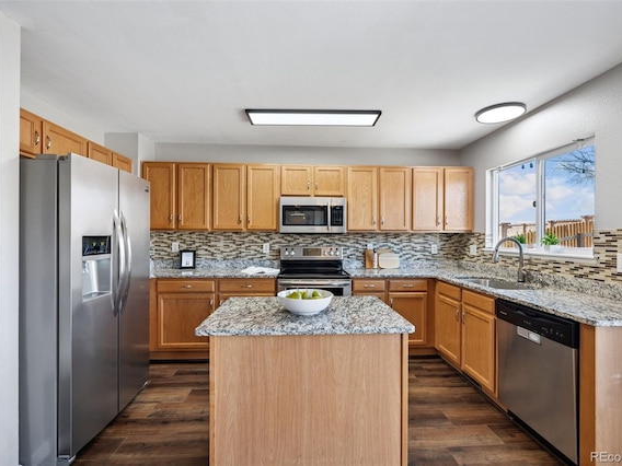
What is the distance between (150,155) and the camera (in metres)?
3.77

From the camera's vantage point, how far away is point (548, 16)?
5.26 feet

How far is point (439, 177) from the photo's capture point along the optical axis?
3816 millimetres

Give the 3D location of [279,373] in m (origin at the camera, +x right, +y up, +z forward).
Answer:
(-0.15, -0.69, 1.53)

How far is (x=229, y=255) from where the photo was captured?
392cm

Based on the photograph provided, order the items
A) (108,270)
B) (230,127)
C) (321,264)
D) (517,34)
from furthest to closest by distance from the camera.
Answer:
(321,264)
(230,127)
(108,270)
(517,34)

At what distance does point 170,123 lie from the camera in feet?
10.4

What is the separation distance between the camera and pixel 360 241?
13.2ft

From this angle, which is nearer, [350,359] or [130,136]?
[350,359]

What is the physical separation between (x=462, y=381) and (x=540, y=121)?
241 centimetres

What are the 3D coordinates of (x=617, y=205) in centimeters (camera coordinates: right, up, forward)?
(201, 18, 206)

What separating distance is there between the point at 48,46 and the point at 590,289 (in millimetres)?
3890

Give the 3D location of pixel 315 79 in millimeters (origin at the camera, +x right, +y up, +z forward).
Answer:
(36, 1099, 2234)

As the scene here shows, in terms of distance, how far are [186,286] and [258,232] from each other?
1.07 m

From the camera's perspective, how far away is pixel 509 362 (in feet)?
7.21

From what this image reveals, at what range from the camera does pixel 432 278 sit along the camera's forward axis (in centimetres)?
345

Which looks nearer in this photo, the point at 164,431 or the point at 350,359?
the point at 350,359

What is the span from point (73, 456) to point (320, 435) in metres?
1.48

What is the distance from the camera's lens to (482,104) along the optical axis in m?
2.65

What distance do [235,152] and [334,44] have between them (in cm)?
233

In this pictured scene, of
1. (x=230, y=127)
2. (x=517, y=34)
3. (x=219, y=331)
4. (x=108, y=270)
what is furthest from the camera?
(x=230, y=127)

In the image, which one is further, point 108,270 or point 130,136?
point 130,136

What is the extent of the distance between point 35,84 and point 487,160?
425cm
